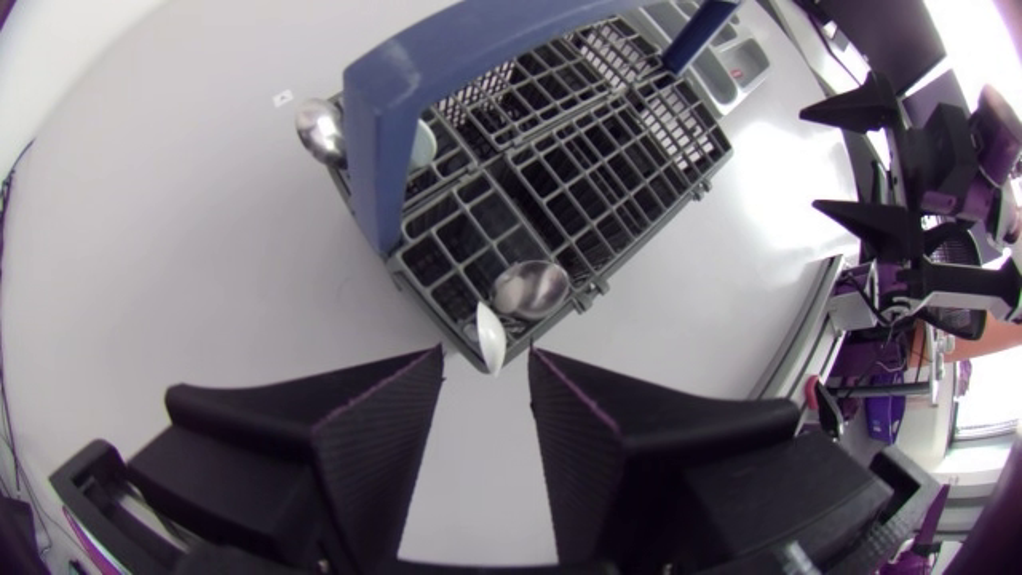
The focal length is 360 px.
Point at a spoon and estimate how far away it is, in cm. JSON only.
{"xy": [534, 285], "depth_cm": 14.1}
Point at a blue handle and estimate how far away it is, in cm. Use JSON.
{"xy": [409, 72], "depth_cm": 6.3}
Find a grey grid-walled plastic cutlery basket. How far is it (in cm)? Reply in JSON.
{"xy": [583, 146], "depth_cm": 17.6}
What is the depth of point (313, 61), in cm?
28.1
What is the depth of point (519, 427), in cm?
25.2
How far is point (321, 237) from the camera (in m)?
0.252
